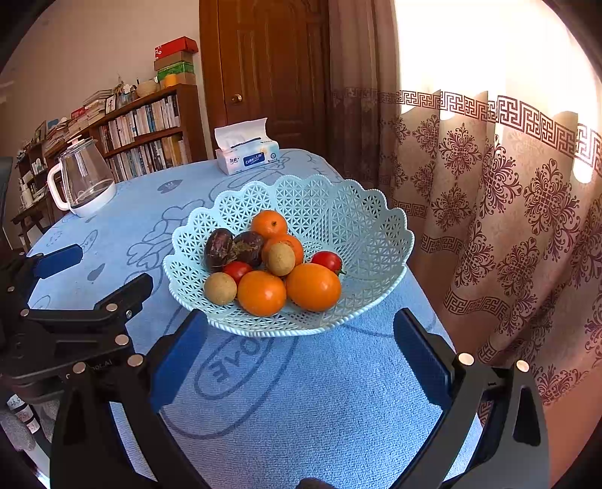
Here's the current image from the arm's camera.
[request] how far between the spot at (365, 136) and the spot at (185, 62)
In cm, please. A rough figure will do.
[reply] 114 cm or so.
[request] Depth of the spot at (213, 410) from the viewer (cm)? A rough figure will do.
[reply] Close to 12 cm.
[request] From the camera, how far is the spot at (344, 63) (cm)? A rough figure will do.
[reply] Maybe 78 cm.
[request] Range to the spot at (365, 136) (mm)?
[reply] The spot at (365, 136) sits about 942 mm away.
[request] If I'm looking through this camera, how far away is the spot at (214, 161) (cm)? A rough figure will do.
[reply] It's 55 cm away.
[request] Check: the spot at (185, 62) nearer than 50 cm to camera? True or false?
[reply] false
